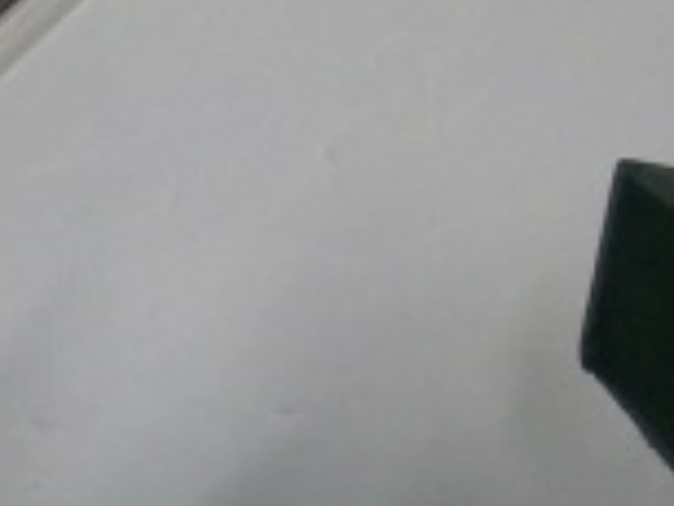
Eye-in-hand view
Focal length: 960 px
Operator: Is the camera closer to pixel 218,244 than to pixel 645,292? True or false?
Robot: false
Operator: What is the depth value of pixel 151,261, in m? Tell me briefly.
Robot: Somewhere near 0.152 meters.
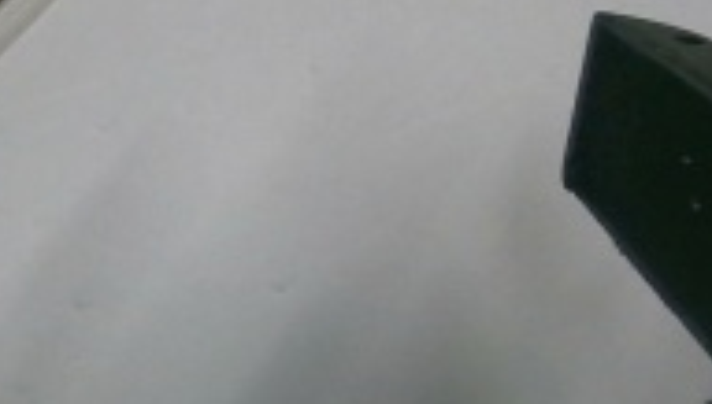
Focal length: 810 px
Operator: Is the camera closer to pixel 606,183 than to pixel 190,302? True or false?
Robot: true
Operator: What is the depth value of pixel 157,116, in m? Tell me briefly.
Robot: Somewhere near 0.162 meters.
